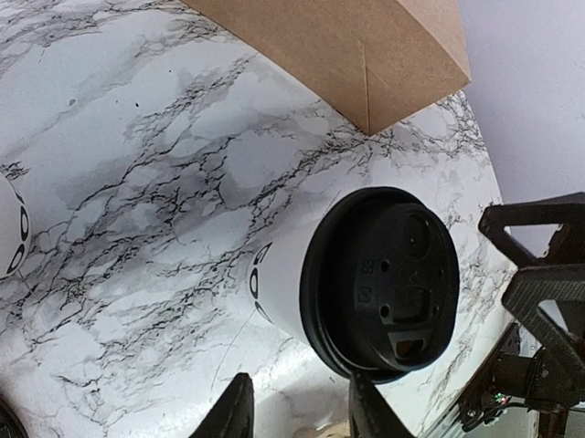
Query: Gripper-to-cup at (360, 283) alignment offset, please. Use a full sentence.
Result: The gripper is lined up with the cup at (360, 283) once it moves 21 mm right and 23 mm up.
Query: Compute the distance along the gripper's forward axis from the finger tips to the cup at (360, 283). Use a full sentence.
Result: The along-axis distance from the fingertips to the cup at (360, 283) works out to 27 mm.
